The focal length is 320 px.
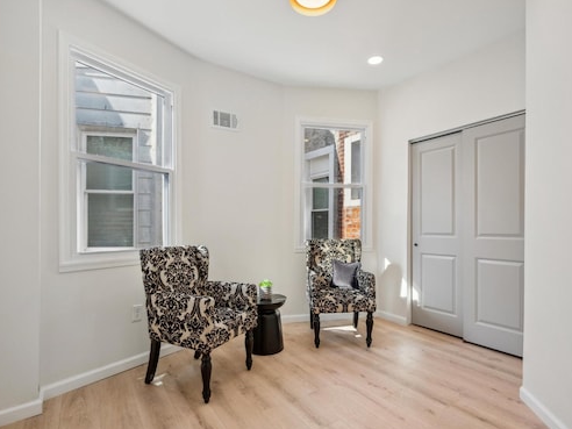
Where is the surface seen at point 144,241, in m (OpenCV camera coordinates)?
(-1.20, 0.23, 2.77)

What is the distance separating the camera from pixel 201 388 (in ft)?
7.15

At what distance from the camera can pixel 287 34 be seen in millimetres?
2740

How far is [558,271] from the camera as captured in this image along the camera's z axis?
5.50 feet

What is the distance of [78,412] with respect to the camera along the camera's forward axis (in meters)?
1.90

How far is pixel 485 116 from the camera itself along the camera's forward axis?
115 inches

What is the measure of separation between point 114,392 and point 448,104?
148 inches

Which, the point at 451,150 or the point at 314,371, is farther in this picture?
the point at 451,150

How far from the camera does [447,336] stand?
3.20 metres

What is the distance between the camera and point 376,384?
222 cm

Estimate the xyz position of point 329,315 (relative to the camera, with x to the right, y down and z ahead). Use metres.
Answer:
(0.52, 1.19, 3.74)

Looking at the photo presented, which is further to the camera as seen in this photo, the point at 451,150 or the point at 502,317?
the point at 451,150

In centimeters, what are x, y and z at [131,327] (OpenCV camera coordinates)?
(-121, 89, 253)

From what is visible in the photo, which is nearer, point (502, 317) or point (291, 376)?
point (291, 376)

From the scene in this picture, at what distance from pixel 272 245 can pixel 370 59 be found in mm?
2118

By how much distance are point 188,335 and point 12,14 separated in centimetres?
208

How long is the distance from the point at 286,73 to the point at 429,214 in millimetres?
2130

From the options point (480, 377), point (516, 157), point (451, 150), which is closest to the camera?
point (480, 377)

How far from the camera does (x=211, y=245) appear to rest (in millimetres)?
3198

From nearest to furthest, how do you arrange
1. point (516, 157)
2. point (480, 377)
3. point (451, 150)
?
point (480, 377) → point (516, 157) → point (451, 150)

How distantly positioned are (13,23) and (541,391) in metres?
3.65

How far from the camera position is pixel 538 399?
183 centimetres

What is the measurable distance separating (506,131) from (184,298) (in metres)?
2.97
